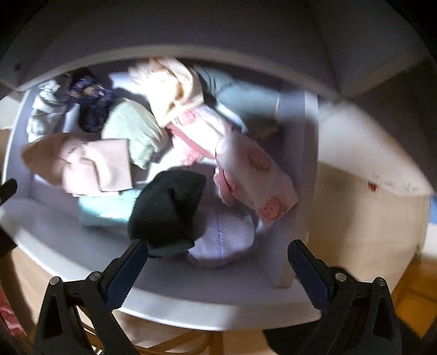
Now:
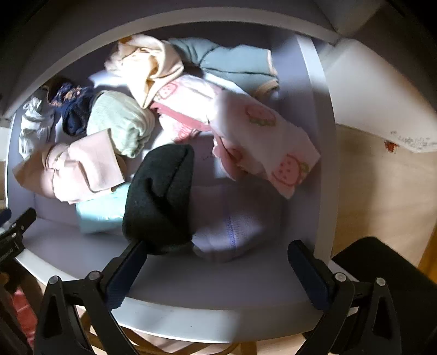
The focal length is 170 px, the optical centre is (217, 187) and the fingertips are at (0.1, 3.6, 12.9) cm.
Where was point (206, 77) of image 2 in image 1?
[218, 108]
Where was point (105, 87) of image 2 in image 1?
[124, 91]
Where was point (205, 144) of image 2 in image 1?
[208, 170]
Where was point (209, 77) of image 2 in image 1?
[221, 108]
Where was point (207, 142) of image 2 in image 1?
[209, 168]
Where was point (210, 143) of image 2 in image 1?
[212, 170]
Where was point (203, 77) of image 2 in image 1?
[216, 106]
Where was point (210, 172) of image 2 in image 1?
[207, 193]
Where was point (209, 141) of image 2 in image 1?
[211, 168]
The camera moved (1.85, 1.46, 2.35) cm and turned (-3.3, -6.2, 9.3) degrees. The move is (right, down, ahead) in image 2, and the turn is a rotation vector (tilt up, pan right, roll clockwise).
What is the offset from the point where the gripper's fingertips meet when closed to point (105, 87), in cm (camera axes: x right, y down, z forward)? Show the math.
Match in image 1: (124, 91)
Lens distortion: too large to triangulate
Estimated depth ~ 14.4 cm
Right of the camera ~ -13.5 cm
Down from the camera ~ -12.0 cm
From the fingertips = (right, down, depth) - fingertips = (-13.5, -12.0, 14.4) - (0.1, 3.6, 12.9) = (-13.6, -15.6, 1.5) cm
Between the fingers? no
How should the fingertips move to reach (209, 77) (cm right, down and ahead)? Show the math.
Match in image 1: (221, 108)
Lens distortion: too large to triangulate
Estimated depth ~ 13.8 cm
Right of the camera ~ -0.7 cm
Down from the camera ~ -10.5 cm
From the fingertips = (right, down, depth) - fingertips = (-0.7, -10.5, 13.8) - (0.1, 3.6, 12.9) = (-0.8, -14.1, 0.9) cm
Between the fingers? no
